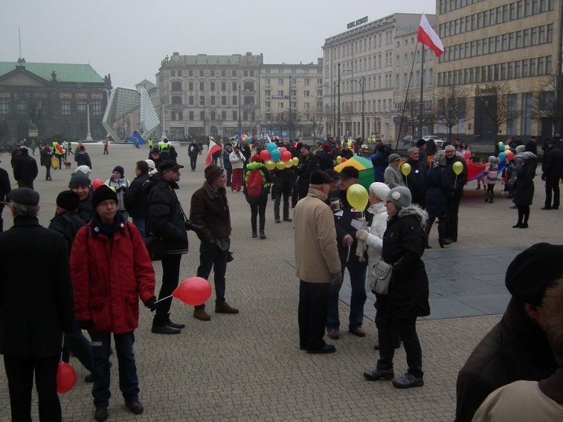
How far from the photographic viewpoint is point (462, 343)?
23.5 ft

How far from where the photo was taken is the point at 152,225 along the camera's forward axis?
23.7ft

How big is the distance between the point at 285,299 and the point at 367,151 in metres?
15.1

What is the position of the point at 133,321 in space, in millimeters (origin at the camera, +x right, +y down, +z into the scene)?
(-1152, 859, 5376)

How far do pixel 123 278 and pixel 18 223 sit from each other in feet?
3.04

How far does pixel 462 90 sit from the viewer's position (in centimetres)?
6974

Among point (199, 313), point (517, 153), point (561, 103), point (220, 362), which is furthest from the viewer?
point (561, 103)

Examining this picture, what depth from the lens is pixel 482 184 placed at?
26.2 metres

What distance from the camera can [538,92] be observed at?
2086 inches

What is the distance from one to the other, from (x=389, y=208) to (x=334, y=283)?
1550mm

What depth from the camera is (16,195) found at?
15.6 ft

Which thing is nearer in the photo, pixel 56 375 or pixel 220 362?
pixel 56 375

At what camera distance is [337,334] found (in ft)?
24.4

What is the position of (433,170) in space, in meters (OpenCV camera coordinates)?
(2.72, -0.73, 12.41)

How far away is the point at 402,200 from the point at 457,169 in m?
7.19

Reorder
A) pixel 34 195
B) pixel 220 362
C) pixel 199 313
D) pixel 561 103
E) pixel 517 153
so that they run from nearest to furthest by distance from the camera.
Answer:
pixel 34 195 < pixel 220 362 < pixel 199 313 < pixel 517 153 < pixel 561 103

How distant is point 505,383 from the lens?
8.11 feet

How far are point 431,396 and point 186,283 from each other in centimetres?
227

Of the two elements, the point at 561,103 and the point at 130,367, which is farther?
the point at 561,103

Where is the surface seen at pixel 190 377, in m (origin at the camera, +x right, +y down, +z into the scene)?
(-0.83, 1.51, 6.24)

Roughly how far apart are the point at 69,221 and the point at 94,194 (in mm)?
896

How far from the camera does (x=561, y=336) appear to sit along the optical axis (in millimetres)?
1929

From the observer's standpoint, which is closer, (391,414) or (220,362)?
(391,414)
